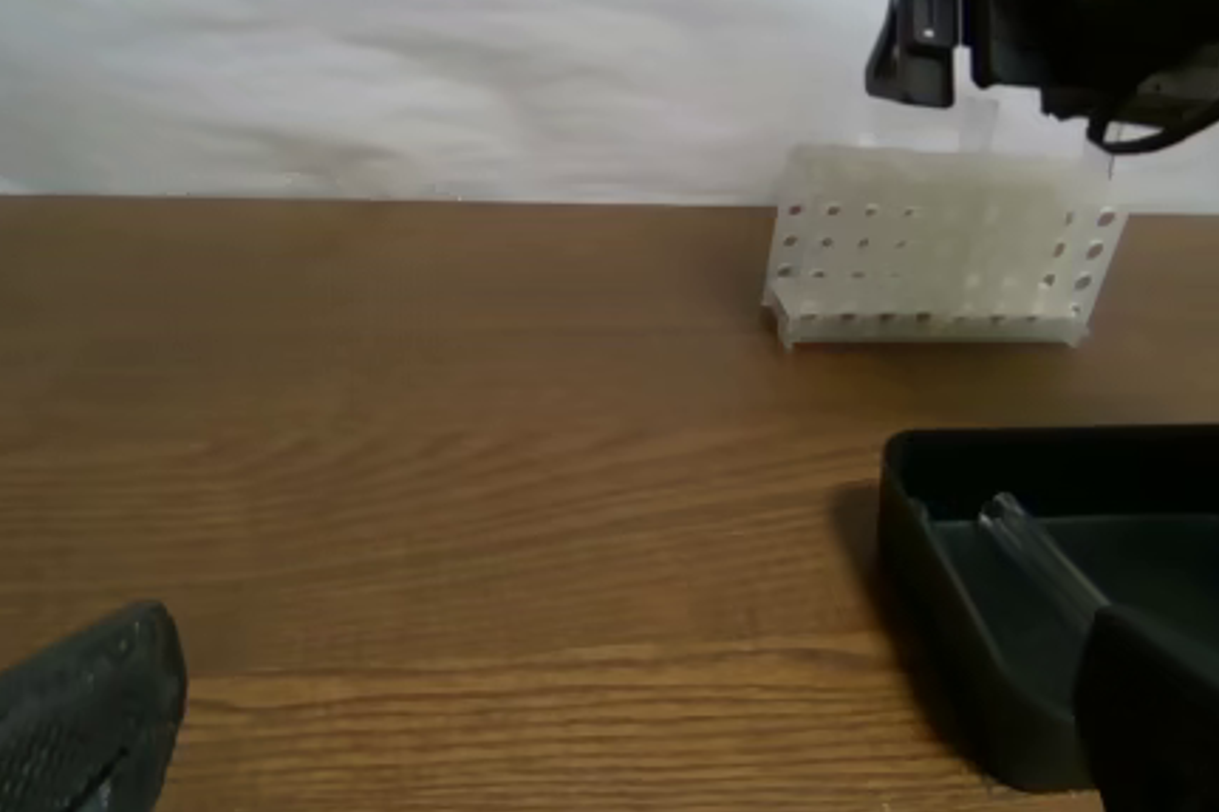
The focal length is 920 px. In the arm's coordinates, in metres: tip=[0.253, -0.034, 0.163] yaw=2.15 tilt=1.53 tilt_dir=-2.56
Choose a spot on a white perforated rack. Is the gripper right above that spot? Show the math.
White perforated rack: at (940, 247)
Spot straight below the gripper: below the image
Offset right in the image: about 0.163 m
Offset up in the image: about 0.376 m
Image right, in the arm's axes = (cos(yaw), sin(yaw)) = (cos(2.15), sin(2.15)) = (-0.547, 0.837)
Image up, in the arm's axes = (-sin(yaw), cos(yaw)) = (-0.837, -0.547)
Move = offset right * image right + offset up * image up = 0.163 * (-0.547, 0.837) + 0.376 * (-0.837, -0.547) = (-0.404, -0.069) m
New position = tip + move = (0.253, -0.034) + (-0.404, -0.069) = (-0.151, -0.103) m
Length of the move = sqrt((-0.404)^2 + (-0.069)^2) = 0.410 m
Lined up (within 0.02 m)? 0.410 >= 0.02, so no
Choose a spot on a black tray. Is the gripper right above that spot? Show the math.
Black tray: at (1197, 516)
Spot straight below the gripper: below the image
Offset right in the image: about 0.253 m
Offset up in the image: about 0.242 m
Image right, in the arm's axes = (cos(yaw), sin(yaw)) = (cos(2.15), sin(2.15)) = (-0.547, 0.837)
Image up, in the arm's axes = (-sin(yaw), cos(yaw)) = (-0.837, -0.547)
Move = offset right * image right + offset up * image up = 0.253 * (-0.547, 0.837) + 0.242 * (-0.837, -0.547) = (-0.341, 0.079) m
New position = tip + move = (0.253, -0.034) + (-0.341, 0.079) = (-0.088, 0.045) m
Length of the move = sqrt((-0.341)^2 + 0.079^2) = 0.350 m
Lined up (within 0.02 m)? 0.350 >= 0.02, so no
